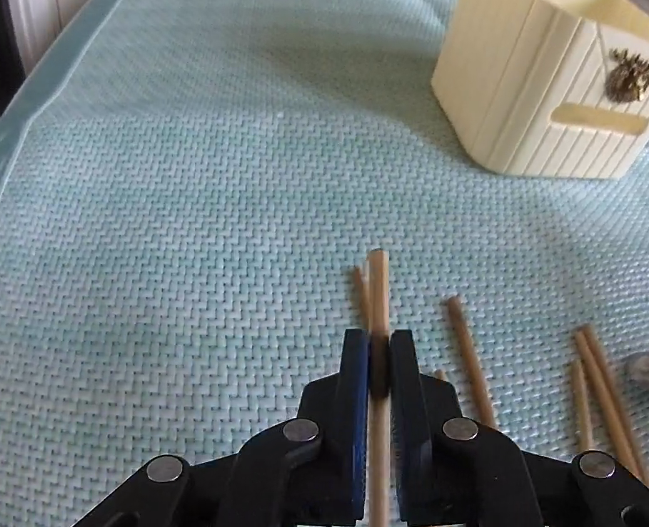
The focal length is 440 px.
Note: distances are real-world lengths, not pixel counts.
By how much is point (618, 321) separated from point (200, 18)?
0.428 metres

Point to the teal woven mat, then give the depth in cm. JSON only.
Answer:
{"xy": [163, 223], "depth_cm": 22.5}

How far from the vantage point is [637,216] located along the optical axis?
28.0cm

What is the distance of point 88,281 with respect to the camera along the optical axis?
0.200 meters

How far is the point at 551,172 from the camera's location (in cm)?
28.0

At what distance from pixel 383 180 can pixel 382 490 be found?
191mm

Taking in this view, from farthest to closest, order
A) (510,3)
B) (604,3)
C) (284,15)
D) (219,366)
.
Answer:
(284,15), (604,3), (510,3), (219,366)

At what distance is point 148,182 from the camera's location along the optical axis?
0.240 metres

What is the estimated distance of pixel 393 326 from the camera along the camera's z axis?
0.207m

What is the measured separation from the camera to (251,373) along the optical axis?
0.611ft

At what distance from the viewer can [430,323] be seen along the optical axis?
0.209 m

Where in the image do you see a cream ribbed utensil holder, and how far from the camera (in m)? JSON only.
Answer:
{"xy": [562, 80], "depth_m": 0.212}

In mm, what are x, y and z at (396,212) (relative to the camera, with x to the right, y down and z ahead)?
(41, -29, 250)

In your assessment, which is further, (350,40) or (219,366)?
(350,40)

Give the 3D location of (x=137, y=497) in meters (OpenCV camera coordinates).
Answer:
(-0.030, 0.037, 0.058)

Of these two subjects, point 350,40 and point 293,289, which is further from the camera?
point 350,40

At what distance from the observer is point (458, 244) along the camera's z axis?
24.0 cm

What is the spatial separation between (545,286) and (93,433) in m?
0.243

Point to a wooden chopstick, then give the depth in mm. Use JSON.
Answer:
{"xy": [378, 291], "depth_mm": 141}

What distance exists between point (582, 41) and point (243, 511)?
25.6 cm
